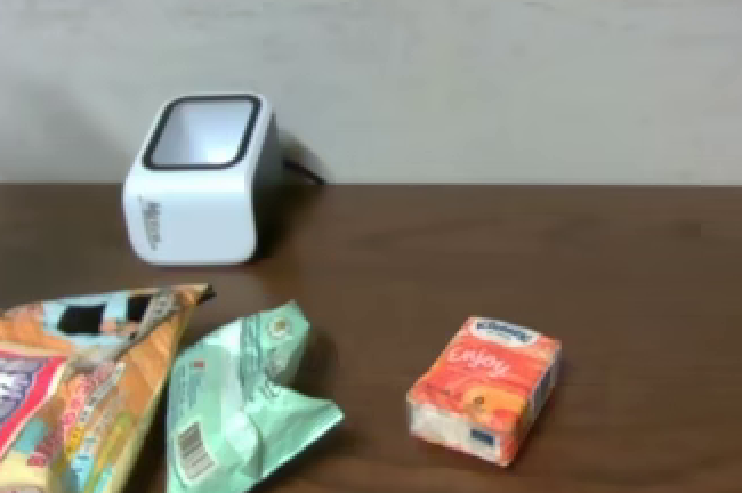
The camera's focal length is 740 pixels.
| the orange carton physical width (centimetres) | 5.3 |
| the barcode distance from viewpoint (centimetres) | 30.9 |
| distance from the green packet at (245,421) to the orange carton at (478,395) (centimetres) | 10.0 |
